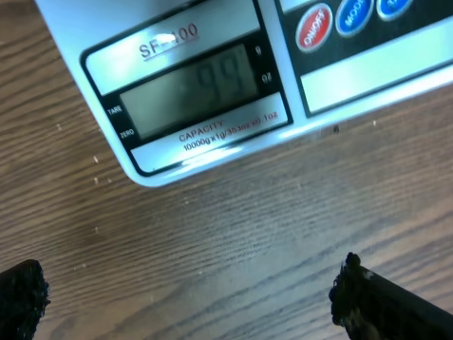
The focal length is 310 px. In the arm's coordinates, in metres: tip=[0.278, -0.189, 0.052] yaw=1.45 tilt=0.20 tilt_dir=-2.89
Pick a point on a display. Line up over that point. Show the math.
Display: at (209, 85)
Where the gripper would land: (204, 205)
Gap right in the picture ≈ 0.002 m
Gap up in the picture ≈ 0.058 m
Picture right, in the arm's axes = (cos(yaw), sin(yaw)) = (cos(1.45), sin(1.45)) = (0.121, 0.993)
Picture up, in the arm's axes = (-sin(yaw), cos(yaw)) = (-0.993, 0.121)
Move = gap right × picture right + gap up × picture up = 0.002 × (0.121, 0.993) + 0.058 × (-0.993, 0.121) = (-0.057, 0.009) m
New position = tip + move = (0.278, -0.189) + (-0.057, 0.009) = (0.221, -0.180) m
Length of the move = √((-0.057)² + 0.009²) = 0.058 m
Lined up to begin with (within 0.02 m)? 0.058 ≥ 0.02, so no
